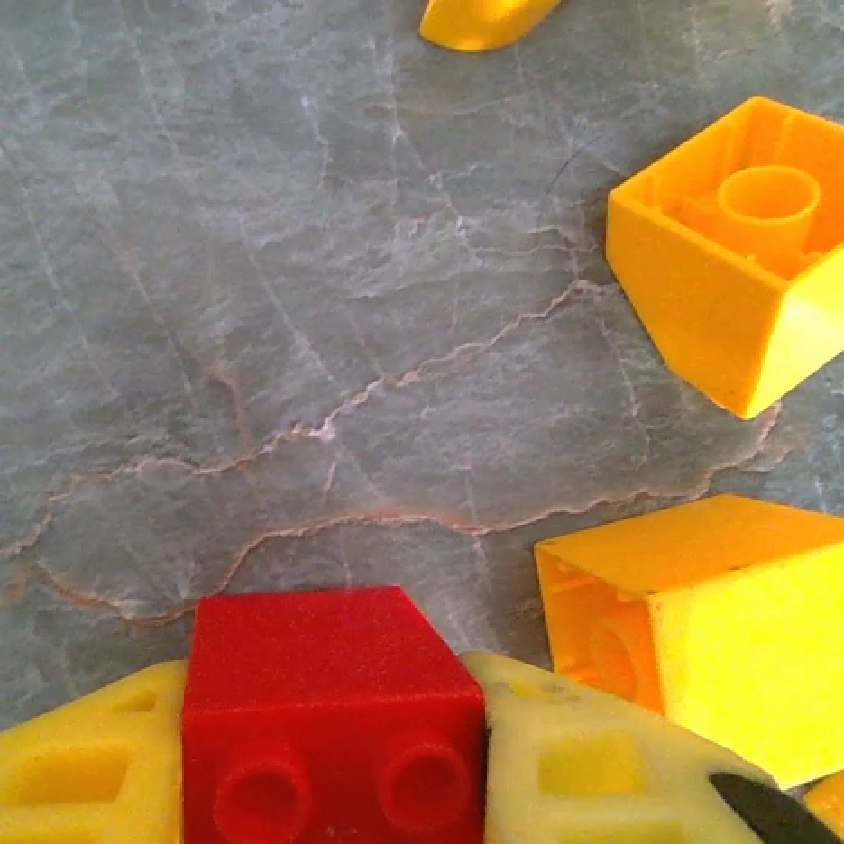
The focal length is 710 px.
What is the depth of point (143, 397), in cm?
10.5
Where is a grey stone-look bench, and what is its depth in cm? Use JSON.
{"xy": [128, 271], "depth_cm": 10.3}
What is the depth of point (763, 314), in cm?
9.5
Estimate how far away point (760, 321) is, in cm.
9.6
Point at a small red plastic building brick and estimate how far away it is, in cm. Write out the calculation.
Location: (329, 713)
Endpoints: (184, 725), (482, 725)
Apparent size = 482 − 184 = 298 px
Real size ≈ 3.0 cm
Depth = focal length × real size ÷ apparent size = 710 × 3.0 ÷ 298 = 7.1 cm
